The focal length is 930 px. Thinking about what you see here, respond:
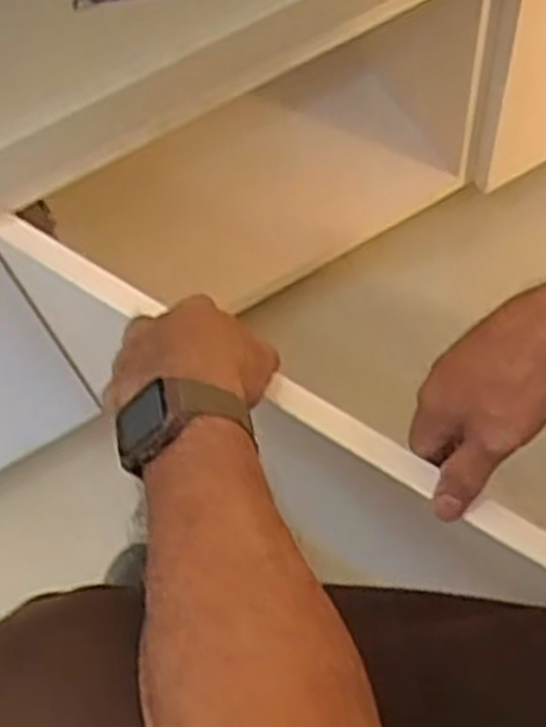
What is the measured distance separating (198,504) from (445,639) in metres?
0.137

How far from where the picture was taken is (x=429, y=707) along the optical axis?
0.385 metres

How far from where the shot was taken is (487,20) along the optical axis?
729mm

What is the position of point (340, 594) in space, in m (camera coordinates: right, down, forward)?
(0.031, 0.107, 0.427)

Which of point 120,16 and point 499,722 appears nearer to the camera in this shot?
point 499,722

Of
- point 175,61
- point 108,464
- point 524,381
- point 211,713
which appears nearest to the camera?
point 211,713

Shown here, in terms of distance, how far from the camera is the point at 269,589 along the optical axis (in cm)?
33.2

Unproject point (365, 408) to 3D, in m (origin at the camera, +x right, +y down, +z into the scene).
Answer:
(0.105, 0.051, 1.055)

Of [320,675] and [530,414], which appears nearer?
[320,675]

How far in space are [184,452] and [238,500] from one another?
0.104 feet

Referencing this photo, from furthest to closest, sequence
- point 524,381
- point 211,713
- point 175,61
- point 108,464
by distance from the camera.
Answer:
point 108,464
point 175,61
point 524,381
point 211,713

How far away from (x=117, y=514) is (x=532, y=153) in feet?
1.783

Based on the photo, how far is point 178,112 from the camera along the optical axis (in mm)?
619

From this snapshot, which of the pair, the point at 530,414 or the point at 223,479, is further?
the point at 530,414

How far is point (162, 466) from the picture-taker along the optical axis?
380mm

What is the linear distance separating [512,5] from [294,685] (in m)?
0.589

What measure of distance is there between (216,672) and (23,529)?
0.643m

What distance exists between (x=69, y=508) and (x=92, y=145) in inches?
17.02

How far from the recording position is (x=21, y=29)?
668mm

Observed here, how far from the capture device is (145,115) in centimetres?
59.9

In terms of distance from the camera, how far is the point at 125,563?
2.769 feet

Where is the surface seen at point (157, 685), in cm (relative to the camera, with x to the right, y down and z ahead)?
(-4.0, 11.1, 32.3)

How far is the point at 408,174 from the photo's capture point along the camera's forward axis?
0.918m
